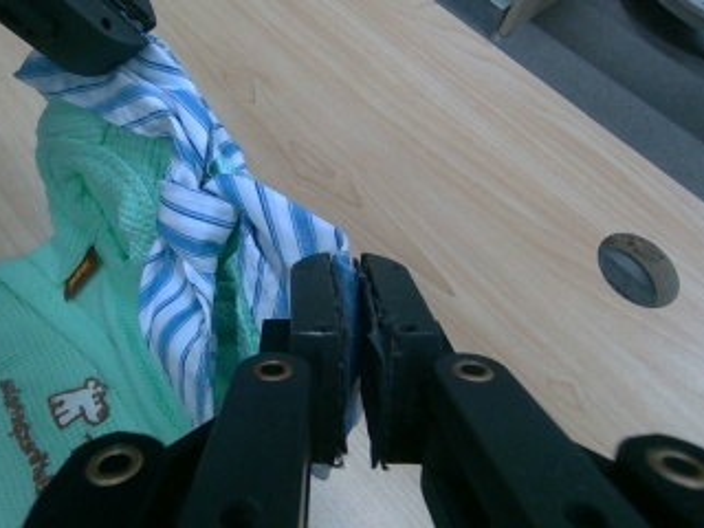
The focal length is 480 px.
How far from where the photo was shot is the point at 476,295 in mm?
266

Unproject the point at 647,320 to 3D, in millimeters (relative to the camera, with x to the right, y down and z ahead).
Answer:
(162, 31, 280)

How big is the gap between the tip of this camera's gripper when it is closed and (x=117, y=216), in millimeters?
84

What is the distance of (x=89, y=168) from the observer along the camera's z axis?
0.144m

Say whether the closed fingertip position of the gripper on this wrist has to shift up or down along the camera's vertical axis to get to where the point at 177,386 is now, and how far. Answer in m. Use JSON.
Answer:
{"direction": "down", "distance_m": 0.019}

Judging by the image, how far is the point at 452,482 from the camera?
0.215ft

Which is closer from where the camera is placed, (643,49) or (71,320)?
(71,320)

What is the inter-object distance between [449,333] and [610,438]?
0.294ft

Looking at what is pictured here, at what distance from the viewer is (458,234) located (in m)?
0.282

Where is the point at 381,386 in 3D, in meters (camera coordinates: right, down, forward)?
(0.004, 0.019, 0.075)

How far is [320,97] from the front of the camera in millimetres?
311

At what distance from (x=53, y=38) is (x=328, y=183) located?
18.0 cm

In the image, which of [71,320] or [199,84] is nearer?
[71,320]

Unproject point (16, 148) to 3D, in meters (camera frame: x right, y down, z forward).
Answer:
(-0.188, -0.065, 0.250)

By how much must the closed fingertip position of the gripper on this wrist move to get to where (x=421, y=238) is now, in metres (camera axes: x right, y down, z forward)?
(0.041, -0.021, 0.163)

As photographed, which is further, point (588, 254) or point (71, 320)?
point (588, 254)

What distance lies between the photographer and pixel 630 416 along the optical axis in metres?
0.251

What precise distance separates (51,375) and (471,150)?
26.8cm

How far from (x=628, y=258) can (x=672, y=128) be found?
44.93 inches

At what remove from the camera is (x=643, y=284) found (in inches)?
11.62

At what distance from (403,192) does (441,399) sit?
231 mm

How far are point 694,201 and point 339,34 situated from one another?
0.858 feet

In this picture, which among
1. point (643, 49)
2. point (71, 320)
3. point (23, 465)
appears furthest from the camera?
point (643, 49)

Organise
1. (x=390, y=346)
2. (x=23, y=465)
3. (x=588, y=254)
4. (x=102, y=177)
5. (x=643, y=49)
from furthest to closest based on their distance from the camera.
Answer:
1. (x=643, y=49)
2. (x=588, y=254)
3. (x=23, y=465)
4. (x=102, y=177)
5. (x=390, y=346)

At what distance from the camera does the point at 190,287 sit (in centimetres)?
10.1

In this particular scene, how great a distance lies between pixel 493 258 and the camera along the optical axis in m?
0.279

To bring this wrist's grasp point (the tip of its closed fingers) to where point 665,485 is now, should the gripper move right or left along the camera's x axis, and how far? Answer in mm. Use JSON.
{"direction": "right", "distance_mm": 36}
